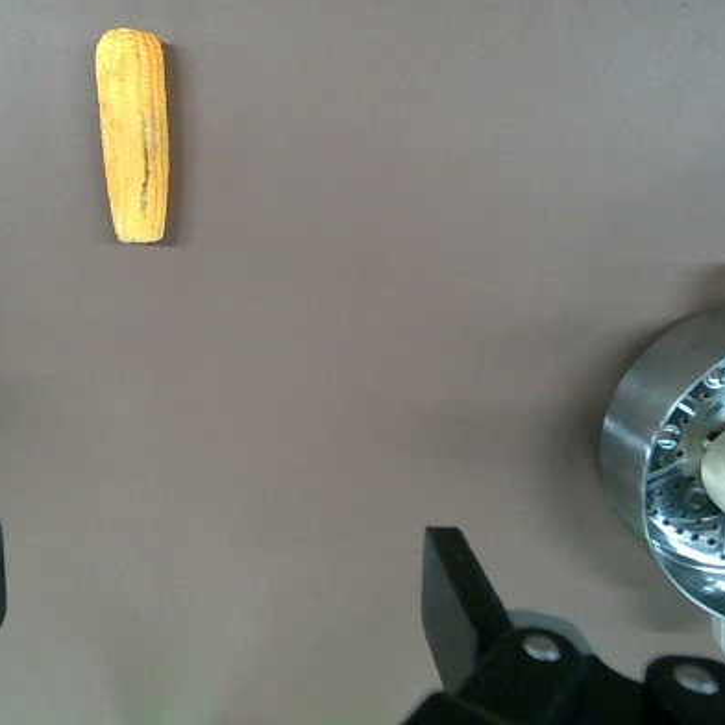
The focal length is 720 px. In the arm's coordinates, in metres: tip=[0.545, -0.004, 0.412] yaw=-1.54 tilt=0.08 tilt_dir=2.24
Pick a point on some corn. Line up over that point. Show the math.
Corn: at (128, 58)
Going straight down, the gripper lands at: (282, 274)
Gap right in the image ≈ -0.104 m
Gap up in the image ≈ 0.160 m
Image right, in the arm's axes = (cos(yaw), sin(yaw)) = (cos(-1.54), sin(-1.54)) = (0.031, -1.000)
Image up, in the arm's axes = (-sin(yaw), cos(yaw)) = (1.000, 0.031)
Move = gap right × image right + gap up × image up = -0.104 × (0.031, -1.000) + 0.160 × (1.000, 0.031) = (0.157, 0.109) m
Target = tip + move = (0.545, -0.004) + (0.157, 0.109) = (0.702, 0.105) m
Distance to move = √(0.157² + 0.109²) = 0.191 m
Already lined up (within 0.02 m)? 0.191 ≥ 0.02, so no
